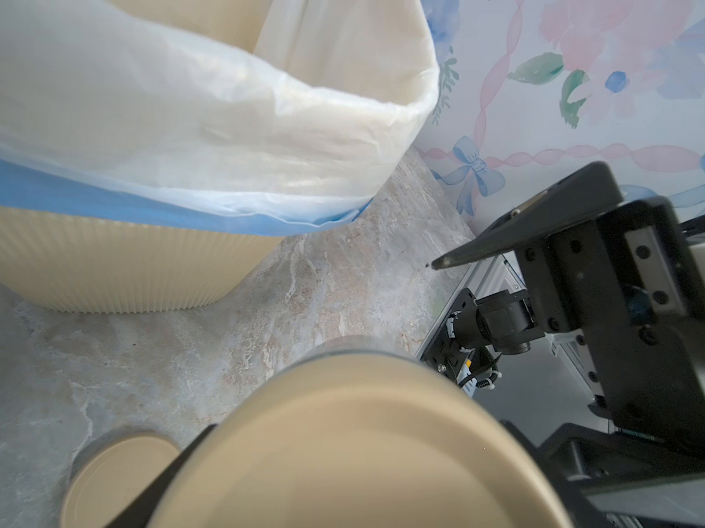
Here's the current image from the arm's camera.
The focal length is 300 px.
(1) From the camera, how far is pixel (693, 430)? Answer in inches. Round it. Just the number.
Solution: 5
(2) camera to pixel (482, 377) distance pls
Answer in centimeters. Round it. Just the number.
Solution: 52
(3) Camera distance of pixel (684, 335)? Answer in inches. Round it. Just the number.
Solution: 5
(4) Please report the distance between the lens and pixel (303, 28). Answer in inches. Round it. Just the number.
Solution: 9
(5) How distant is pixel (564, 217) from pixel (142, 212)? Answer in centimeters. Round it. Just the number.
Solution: 17
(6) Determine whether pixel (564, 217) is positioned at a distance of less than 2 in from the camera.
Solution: nope
